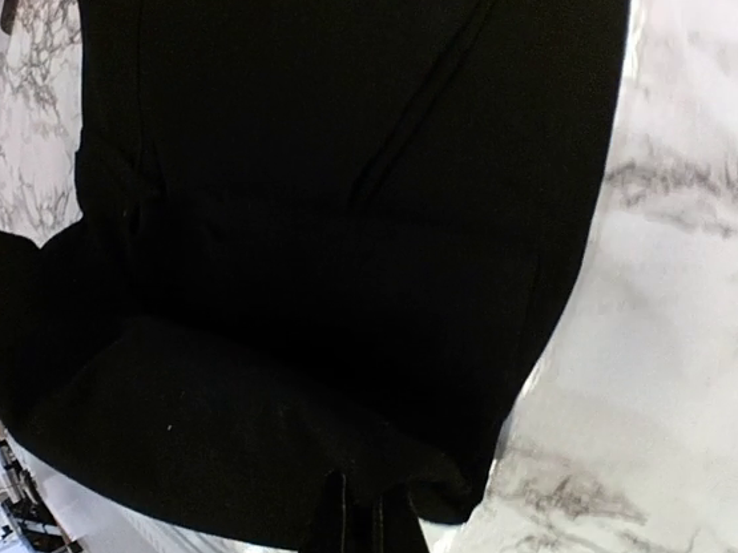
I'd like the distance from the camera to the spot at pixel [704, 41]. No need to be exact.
96 mm.
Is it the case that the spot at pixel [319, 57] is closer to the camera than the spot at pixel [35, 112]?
Yep.
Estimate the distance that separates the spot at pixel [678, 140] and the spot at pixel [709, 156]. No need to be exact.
11 mm.
